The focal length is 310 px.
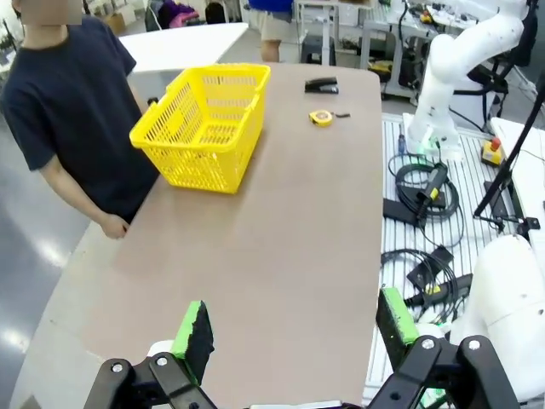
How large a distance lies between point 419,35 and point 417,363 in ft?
8.851

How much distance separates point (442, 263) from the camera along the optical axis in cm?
74.7

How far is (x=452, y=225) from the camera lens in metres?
0.849

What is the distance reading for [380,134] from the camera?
2.839ft

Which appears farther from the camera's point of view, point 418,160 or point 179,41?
point 179,41

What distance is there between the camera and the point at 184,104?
81.3cm

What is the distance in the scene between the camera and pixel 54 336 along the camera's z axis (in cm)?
135.1

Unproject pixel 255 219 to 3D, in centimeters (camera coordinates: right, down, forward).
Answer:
(-4.9, 0.4, 70.3)

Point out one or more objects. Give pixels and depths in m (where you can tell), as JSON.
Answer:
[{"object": "basket", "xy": [199, 144]}, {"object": "table", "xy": [306, 221], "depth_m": 0.693}]

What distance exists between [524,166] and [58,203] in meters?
2.810

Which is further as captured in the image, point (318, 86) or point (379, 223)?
point (318, 86)

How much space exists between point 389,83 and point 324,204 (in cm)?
230.1

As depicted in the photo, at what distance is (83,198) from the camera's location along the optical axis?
2.626ft

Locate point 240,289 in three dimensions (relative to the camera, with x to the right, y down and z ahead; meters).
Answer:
(-0.072, 0.145, 0.607)

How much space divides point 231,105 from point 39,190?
2182mm

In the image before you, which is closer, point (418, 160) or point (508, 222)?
point (508, 222)

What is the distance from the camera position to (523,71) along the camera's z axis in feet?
9.186

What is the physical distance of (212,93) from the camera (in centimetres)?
86.4
